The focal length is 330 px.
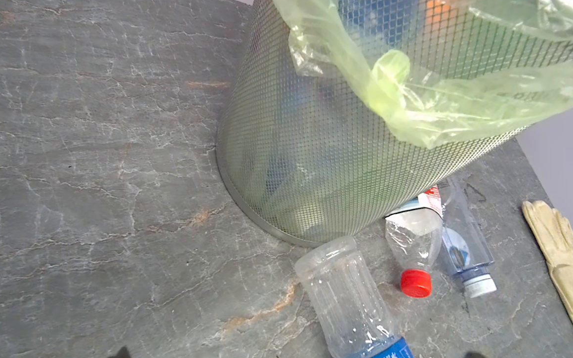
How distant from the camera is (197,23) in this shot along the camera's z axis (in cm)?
47.3

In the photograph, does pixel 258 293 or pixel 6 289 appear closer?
pixel 6 289

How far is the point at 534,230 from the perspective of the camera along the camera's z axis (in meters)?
0.566

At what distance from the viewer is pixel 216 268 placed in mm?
313

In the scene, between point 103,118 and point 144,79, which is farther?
point 144,79

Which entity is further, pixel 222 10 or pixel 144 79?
pixel 222 10

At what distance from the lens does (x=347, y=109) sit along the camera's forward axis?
20.9cm

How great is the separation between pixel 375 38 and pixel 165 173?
9.77 inches

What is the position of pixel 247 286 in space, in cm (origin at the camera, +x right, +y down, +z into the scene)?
(-3.7, 9.7, 31.8)

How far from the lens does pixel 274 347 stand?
300 millimetres

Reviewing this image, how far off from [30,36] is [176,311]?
31.0cm

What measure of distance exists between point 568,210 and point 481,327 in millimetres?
429

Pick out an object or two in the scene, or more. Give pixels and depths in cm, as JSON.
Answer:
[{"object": "blue-label bottle", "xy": [371, 357], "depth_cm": 27.4}, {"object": "bin", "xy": [300, 140], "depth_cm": 25.2}]

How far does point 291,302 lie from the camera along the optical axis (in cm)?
32.9

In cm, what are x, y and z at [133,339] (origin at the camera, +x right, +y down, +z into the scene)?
(-12.0, 11.8, 25.8)

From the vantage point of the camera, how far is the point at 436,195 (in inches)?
16.54

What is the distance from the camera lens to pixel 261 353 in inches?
11.52

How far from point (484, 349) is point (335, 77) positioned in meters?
0.388
